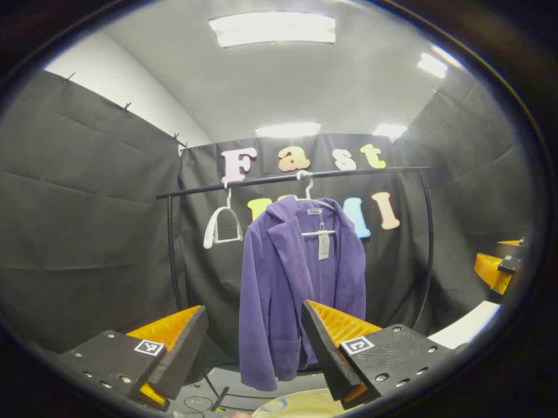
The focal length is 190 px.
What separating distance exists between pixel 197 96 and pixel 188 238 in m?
2.10

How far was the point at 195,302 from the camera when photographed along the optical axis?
929 mm

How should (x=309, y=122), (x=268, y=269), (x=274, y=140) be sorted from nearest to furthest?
1. (x=268, y=269)
2. (x=274, y=140)
3. (x=309, y=122)

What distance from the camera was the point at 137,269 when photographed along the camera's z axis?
0.69 meters

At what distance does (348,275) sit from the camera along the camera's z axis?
1.614 ft

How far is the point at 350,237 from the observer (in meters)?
0.53

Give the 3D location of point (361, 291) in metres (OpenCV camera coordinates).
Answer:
(0.262, 0.276, 0.471)

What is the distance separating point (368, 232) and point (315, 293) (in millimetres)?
773

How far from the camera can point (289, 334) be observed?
0.35m

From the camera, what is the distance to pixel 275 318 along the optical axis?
0.37 m

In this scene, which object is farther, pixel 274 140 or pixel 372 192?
pixel 274 140

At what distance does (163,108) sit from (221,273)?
1.97 m

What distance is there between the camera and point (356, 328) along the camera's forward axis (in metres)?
0.09

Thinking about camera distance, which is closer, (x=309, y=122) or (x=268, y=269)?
(x=268, y=269)

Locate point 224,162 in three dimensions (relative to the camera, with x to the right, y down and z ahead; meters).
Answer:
(-0.405, -0.404, 1.331)

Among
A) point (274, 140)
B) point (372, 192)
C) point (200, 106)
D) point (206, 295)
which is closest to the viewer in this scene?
point (206, 295)

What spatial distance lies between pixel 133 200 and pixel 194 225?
448 mm

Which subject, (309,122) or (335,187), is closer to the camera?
(335,187)

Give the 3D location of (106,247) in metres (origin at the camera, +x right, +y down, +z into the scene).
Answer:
(-0.770, 0.204, 0.551)

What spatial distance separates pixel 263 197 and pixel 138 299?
41.63 inches

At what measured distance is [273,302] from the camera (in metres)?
0.37

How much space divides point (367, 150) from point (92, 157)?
189.8cm

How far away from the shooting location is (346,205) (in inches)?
46.34
